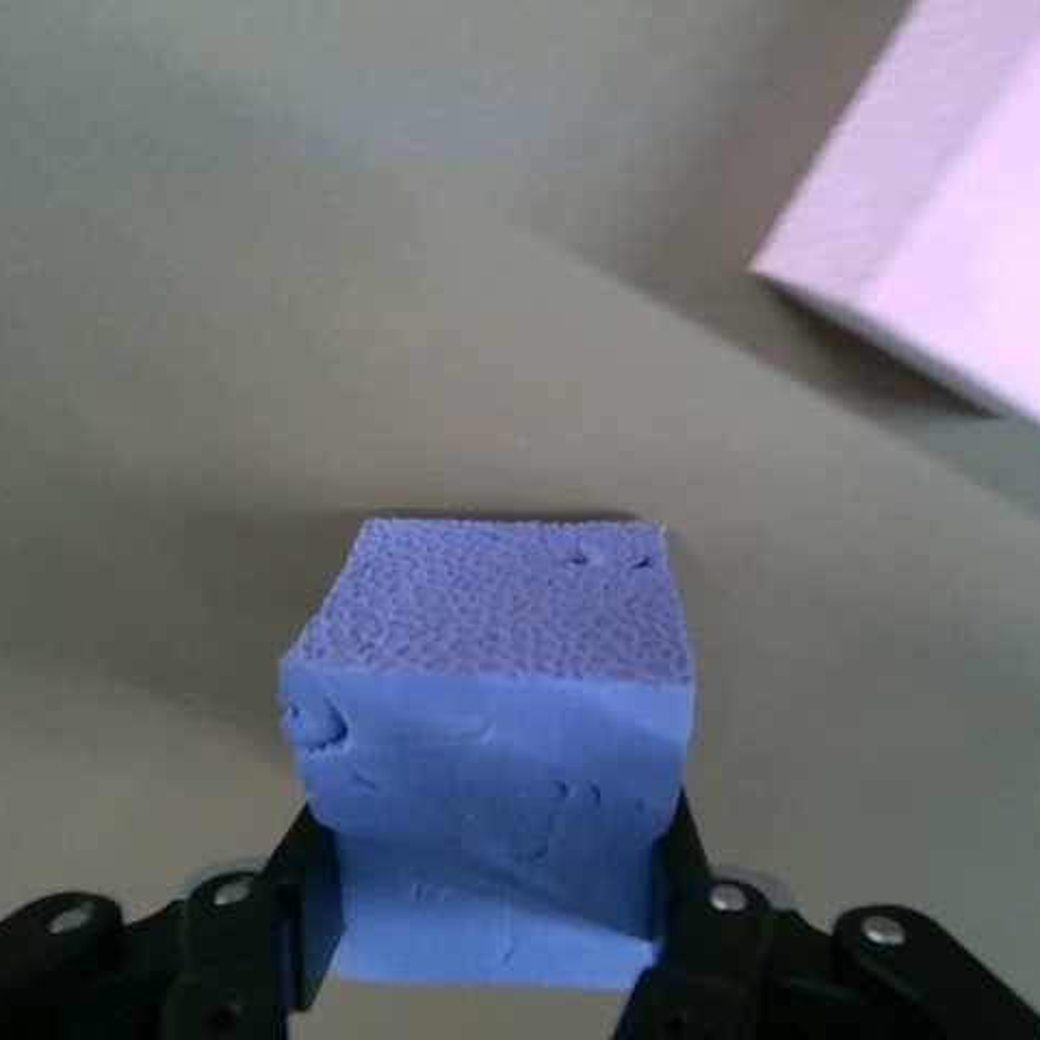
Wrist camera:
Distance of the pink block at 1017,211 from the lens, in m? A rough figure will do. 0.10
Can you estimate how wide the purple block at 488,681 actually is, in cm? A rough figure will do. 6
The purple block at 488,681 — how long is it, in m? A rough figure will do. 0.08
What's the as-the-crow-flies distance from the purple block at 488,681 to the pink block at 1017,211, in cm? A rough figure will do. 9
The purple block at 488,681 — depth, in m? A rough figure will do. 0.12
